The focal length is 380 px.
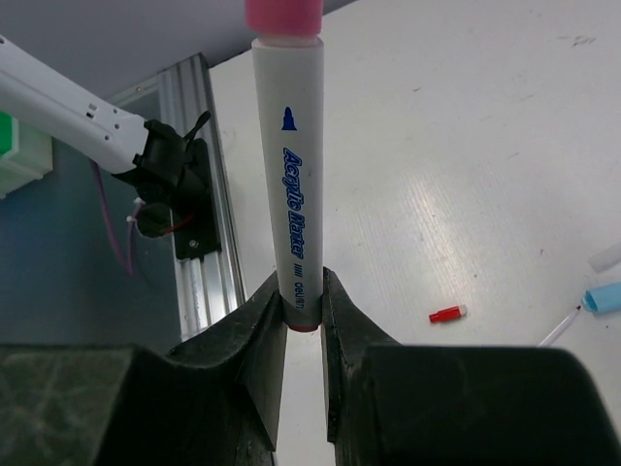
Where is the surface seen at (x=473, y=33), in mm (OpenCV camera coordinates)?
(227, -287, 549)

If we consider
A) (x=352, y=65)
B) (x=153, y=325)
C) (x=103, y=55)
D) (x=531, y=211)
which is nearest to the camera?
(x=531, y=211)

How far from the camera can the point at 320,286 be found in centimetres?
11.9

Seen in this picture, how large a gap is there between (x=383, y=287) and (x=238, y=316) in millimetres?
383

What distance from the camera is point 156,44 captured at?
26.32 inches

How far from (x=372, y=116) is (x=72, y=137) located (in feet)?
1.234

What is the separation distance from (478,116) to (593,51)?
6.41 inches

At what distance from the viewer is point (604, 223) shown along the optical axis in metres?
0.414

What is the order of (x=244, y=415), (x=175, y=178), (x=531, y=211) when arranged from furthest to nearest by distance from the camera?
1. (x=175, y=178)
2. (x=531, y=211)
3. (x=244, y=415)

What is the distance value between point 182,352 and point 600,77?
0.592 metres

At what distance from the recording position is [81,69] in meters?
0.675

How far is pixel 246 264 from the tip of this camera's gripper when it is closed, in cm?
39.4

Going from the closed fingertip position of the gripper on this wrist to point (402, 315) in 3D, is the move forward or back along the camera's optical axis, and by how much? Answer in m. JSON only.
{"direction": "forward", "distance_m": 0.296}

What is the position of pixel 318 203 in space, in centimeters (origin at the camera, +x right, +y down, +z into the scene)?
(0.0, -0.7, 9.3)

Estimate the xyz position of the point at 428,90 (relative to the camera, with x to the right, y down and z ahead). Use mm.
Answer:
(156, -199, 538)

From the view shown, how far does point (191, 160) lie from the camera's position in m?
0.605

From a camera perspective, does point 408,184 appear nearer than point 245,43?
Yes

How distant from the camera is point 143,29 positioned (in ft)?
2.096

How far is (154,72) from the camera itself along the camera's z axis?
2.356 ft

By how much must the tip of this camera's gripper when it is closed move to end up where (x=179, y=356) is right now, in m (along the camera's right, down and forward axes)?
(-0.021, 0.005, -0.078)

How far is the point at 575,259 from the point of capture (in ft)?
1.348

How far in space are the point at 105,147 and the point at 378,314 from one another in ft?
1.189

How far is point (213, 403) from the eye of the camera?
0.172 feet

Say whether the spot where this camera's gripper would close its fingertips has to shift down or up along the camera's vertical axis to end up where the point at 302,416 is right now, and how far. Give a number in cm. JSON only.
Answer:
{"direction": "down", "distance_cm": 19.7}

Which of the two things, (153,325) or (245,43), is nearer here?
(153,325)

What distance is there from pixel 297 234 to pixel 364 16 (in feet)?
2.094

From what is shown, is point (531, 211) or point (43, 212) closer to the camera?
point (531, 211)
